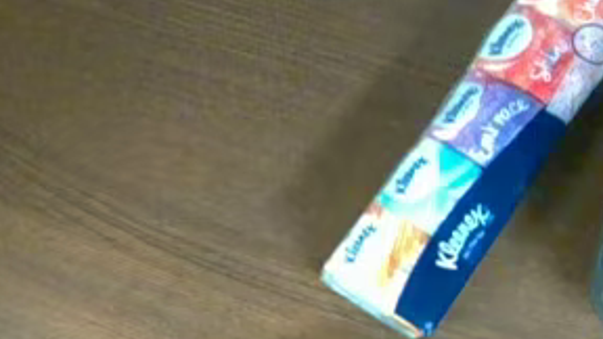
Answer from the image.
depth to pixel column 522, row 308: 0.47m
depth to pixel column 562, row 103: 0.45m
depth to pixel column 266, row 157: 0.50m
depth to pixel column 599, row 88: 0.52m
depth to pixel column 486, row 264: 0.48m
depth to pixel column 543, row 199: 0.49m
